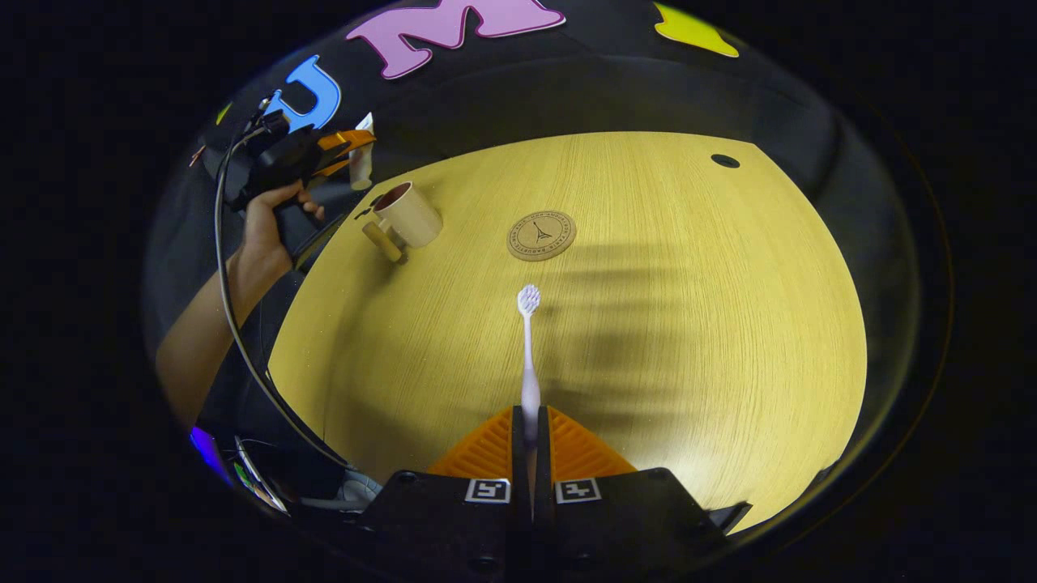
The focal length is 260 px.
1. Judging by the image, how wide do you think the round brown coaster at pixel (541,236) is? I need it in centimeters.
roughly 9.0 cm
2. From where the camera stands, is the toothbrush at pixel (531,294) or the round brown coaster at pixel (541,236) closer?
The toothbrush, it seems.
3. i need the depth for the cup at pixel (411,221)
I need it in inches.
The camera is 13.6 in from the cup at pixel (411,221).
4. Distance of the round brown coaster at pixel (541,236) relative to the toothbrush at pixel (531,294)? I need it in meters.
Looks like 0.129 m.
